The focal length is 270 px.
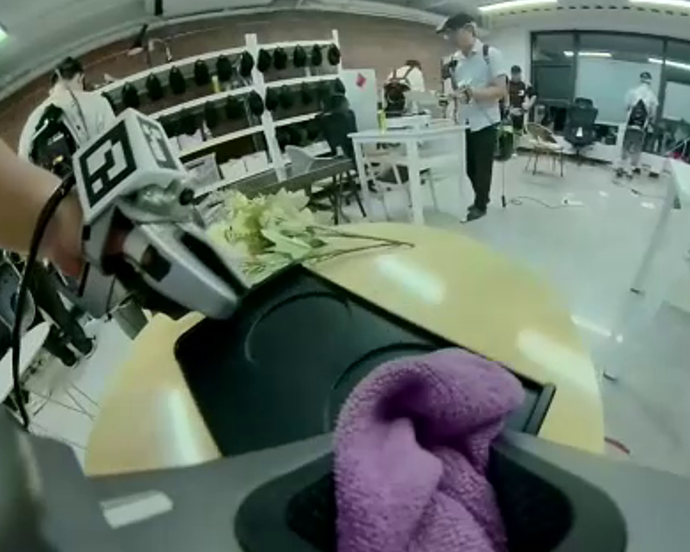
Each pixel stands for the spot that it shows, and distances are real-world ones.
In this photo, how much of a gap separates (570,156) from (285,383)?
596.2 cm

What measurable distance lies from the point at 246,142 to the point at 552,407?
343.1 cm

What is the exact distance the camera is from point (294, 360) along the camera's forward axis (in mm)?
191

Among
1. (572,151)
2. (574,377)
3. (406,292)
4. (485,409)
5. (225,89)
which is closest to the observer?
(485,409)

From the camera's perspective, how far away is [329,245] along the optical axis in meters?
0.470

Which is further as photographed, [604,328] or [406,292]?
[604,328]

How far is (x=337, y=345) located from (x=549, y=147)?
3.891 metres

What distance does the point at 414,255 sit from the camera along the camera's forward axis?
1.261ft

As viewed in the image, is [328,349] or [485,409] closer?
[485,409]

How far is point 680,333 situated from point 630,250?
0.908 meters

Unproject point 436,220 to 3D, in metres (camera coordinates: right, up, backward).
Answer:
(0.795, 0.517, -2.273)

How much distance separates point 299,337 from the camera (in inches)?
8.17

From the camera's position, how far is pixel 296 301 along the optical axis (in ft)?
0.791

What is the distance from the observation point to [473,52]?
1413 mm

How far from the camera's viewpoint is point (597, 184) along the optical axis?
2401mm

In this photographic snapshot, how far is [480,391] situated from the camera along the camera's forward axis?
68 millimetres

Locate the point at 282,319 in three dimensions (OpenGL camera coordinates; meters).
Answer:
(-0.053, -0.035, -0.228)

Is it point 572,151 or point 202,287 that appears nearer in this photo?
point 202,287

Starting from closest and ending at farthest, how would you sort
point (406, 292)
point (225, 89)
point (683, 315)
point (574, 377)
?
point (574, 377) → point (406, 292) → point (683, 315) → point (225, 89)

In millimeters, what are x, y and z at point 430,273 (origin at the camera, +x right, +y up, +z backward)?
(112, 5, -339)

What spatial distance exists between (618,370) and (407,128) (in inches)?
78.40

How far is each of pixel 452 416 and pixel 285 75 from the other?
3.629 m

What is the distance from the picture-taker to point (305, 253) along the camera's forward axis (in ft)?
1.327
